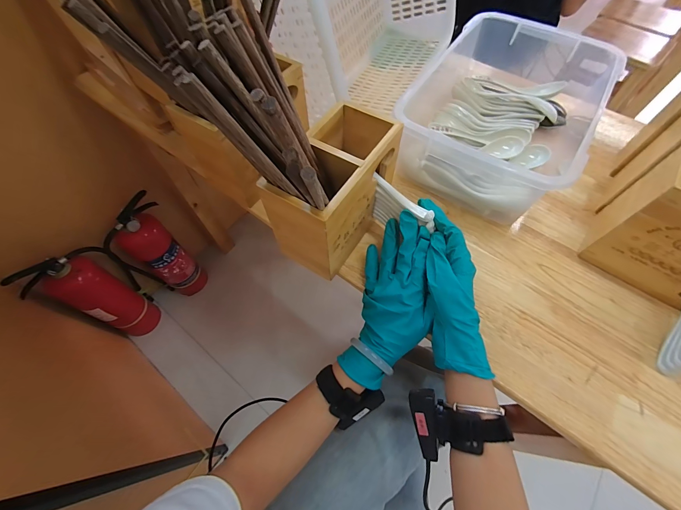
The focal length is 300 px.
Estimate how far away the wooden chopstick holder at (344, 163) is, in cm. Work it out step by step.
Edge pixels: (381, 118), (285, 255)
Real size ~ 21.4 cm
Size in the image = sqrt((381 - 285)**2 + (255 - 118)**2) = 167 px
Distance = focal length * real size / size in the image = 300 * 21.4 / 167 = 38.4 cm
